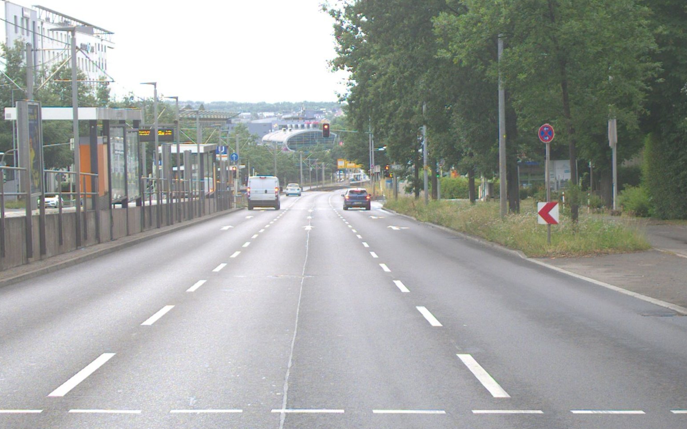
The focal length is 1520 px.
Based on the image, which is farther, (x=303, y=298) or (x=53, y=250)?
(x=53, y=250)

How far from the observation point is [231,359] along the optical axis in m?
13.9

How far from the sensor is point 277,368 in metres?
13.2

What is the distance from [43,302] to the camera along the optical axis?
2064 cm

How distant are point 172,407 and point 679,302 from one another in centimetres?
1141

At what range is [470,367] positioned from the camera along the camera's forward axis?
13518 millimetres

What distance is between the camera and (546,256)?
1338 inches

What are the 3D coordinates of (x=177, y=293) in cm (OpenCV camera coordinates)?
(-250, 118, 2289)

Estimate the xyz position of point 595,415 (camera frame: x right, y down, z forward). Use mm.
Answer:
(1759, 1394, 10626)

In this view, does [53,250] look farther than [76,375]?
Yes

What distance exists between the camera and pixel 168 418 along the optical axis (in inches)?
404

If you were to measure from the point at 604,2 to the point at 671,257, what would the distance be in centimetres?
706

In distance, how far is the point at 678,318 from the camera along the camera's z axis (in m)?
18.7

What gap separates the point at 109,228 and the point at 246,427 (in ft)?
94.8

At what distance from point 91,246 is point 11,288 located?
1171 centimetres

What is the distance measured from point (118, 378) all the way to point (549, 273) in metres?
16.7

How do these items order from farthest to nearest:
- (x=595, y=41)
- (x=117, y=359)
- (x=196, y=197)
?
(x=196, y=197), (x=595, y=41), (x=117, y=359)

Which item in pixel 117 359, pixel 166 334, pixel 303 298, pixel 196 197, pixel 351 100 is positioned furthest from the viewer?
pixel 351 100

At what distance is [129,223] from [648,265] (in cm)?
1707

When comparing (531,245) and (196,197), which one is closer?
(531,245)

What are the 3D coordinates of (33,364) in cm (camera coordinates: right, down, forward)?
(-273, 132, 1340)

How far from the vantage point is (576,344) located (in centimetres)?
1566

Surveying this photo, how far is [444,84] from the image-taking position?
50.0 m
